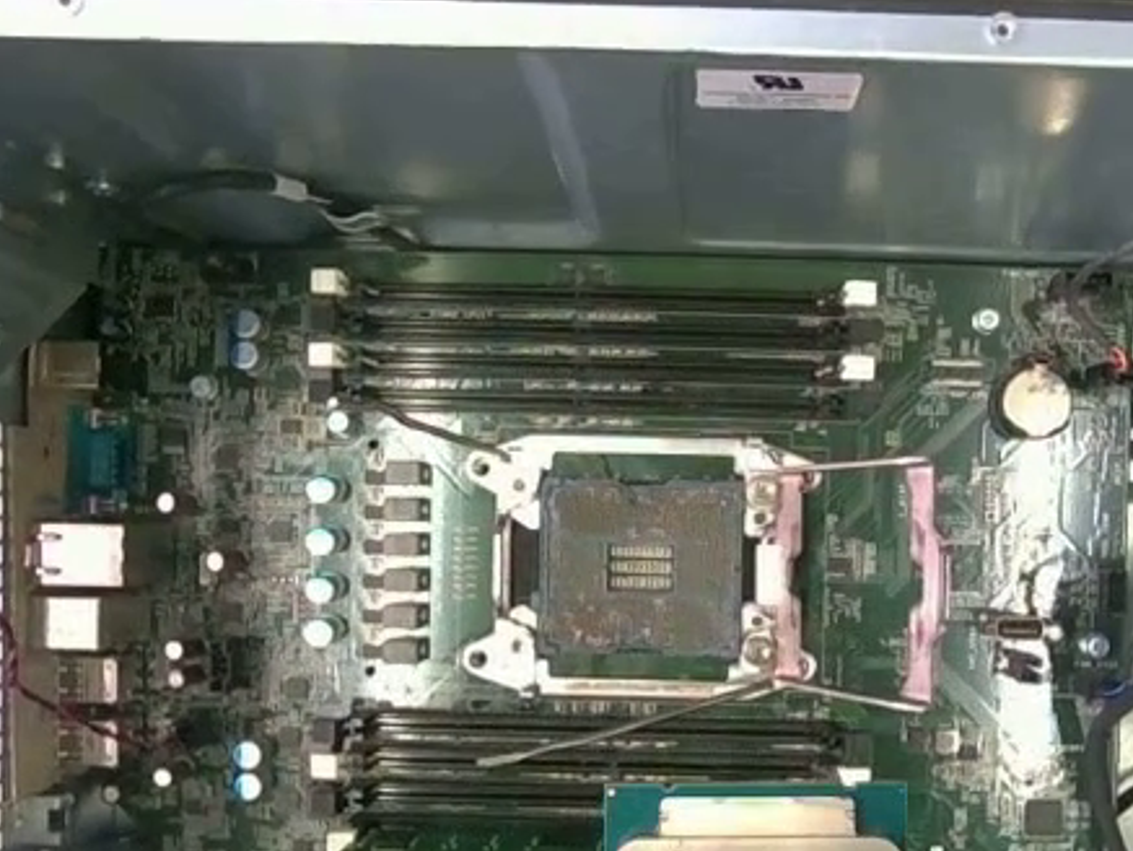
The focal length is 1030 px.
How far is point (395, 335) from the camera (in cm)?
29.8
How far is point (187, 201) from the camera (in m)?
0.256
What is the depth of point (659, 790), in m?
0.148
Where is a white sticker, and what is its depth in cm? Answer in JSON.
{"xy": [719, 86], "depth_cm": 19.0}
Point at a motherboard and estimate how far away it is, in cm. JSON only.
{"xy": [483, 540], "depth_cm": 30.2}
